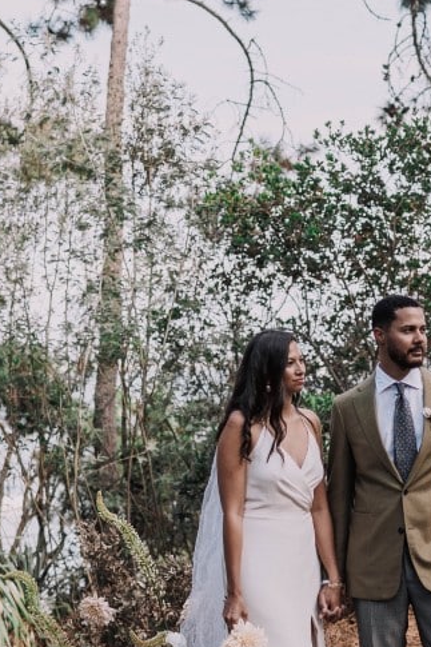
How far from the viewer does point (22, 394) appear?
8.14 meters

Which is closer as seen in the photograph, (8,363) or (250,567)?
(250,567)

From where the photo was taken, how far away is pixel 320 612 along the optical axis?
4311 mm

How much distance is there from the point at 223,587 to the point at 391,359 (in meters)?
0.96

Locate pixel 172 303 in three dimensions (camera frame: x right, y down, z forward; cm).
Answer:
(-28, -13, 851)

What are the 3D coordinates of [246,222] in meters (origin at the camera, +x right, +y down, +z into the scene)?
(0.21, -0.68, 8.46)

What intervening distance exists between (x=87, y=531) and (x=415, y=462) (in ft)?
10.8

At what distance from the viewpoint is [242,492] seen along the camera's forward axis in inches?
166

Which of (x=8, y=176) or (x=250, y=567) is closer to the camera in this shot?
(x=250, y=567)

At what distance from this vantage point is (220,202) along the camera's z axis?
8.44 metres

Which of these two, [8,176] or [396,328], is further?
[8,176]

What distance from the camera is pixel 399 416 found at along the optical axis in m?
4.37

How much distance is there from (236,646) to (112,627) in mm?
2756

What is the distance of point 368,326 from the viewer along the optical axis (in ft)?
28.3

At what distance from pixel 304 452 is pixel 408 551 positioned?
485 millimetres

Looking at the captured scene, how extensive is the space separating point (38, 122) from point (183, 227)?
118 cm

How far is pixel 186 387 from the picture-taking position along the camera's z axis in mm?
8665

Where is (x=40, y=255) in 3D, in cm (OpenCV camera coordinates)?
(-109, -43, 807)

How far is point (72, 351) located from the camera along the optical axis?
8.21 meters

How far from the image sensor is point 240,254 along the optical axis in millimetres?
8624

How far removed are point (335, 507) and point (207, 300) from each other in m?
4.26
